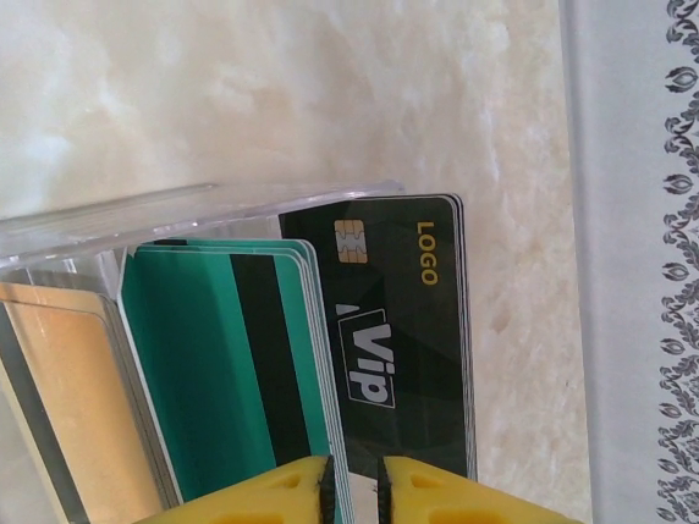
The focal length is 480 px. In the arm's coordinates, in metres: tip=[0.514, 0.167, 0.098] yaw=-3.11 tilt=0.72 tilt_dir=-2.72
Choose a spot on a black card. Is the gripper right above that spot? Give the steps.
Black card: pixel (387, 255)
Spot straight below the gripper: (298, 439)
Offset right in the picture ~ 0.026 m
Offset up in the picture ~ 0.040 m
Picture right, in the arm's axes = (cos(yaw), sin(yaw)) = (cos(-3.11), sin(-3.11)) = (-1.000, -0.032)
Picture up, in the arm's axes = (-sin(yaw), cos(yaw)) = (0.032, -1.000)
Move = offset right * picture right + offset up * picture up = 0.026 * (-1.000, -0.032) + 0.040 * (0.032, -1.000) = (-0.025, -0.041) m
New position = tip + move = (0.514, 0.167) + (-0.025, -0.041) = (0.489, 0.126) m
Length of the move = sqrt((-0.025)**2 + (-0.041)**2) = 0.048 m
Lined up (within 0.02 m)? 0.048 >= 0.02, so no
